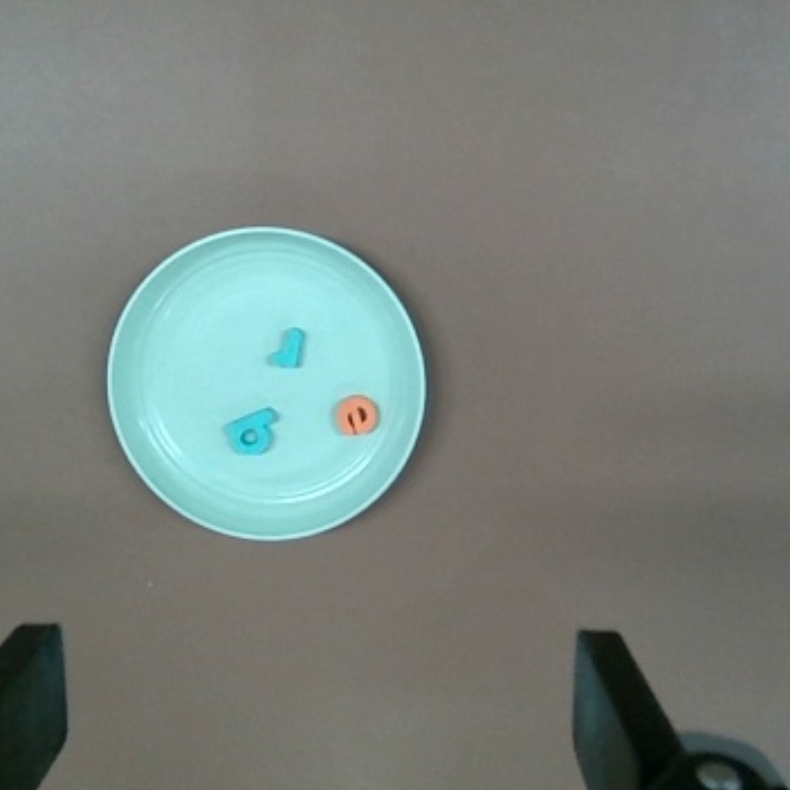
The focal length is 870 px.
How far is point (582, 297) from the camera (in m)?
0.549
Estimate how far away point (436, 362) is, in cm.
55.9
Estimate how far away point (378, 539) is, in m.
0.577
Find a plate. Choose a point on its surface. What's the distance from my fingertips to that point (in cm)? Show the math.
Where the fingertips would meet: pixel (327, 649), depth ≈ 16.4 cm
Plate: pixel (268, 362), depth ≈ 55.7 cm
Forward = object depth − fingertip depth = 55.7 − 16.4 = 39.3 cm
Right of the fingertips ≈ -6.4 cm
Down from the fingertips ≈ -4.1 cm
Total distance = √(forward² + right² + down²) = √(39.3² + (-6.4)² + (-4.1)²) = 40.0 cm
